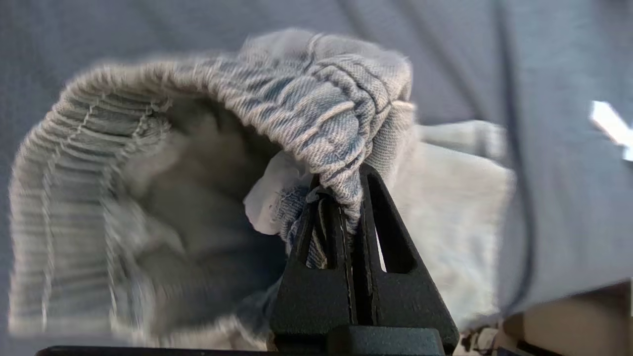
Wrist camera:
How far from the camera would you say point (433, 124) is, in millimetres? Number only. 402
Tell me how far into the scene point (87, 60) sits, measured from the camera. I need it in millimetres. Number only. 222
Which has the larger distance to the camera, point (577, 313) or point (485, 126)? point (577, 313)
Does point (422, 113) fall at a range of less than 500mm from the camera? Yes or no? Yes
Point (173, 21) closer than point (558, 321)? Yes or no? Yes
